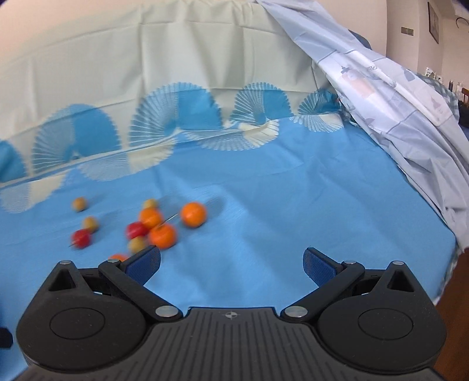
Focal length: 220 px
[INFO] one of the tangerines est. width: 40 millimeters
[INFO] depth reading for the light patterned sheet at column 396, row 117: 499 millimeters
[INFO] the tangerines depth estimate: 312 millimeters
